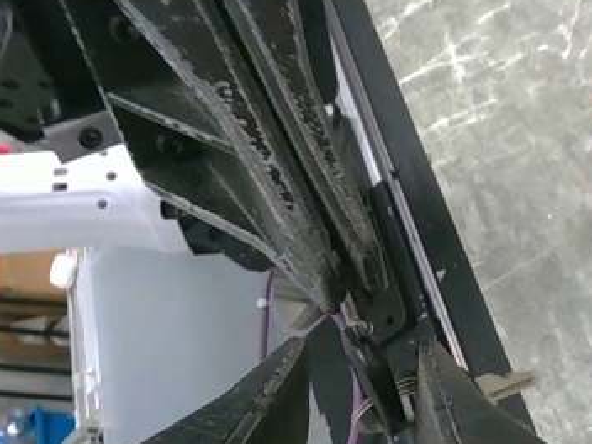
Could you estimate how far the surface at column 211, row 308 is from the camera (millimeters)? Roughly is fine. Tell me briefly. Depth: 656 mm.
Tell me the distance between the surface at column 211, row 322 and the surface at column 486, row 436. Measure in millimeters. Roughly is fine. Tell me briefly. Roughly 581 mm.
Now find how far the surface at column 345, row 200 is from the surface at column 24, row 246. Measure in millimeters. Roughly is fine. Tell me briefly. Around 354 mm, point to point.
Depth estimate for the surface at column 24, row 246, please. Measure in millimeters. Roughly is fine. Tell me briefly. About 432 mm from the camera.
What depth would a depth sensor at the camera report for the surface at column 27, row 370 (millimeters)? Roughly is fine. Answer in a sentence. It's roughly 2192 mm from the lens.
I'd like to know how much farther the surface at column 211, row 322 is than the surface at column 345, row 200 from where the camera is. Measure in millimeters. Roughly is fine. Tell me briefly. Estimated 526 mm.
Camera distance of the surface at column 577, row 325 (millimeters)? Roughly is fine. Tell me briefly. Roughly 346 mm.
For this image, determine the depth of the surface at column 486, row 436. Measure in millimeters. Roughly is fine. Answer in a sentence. The depth is 85 mm.
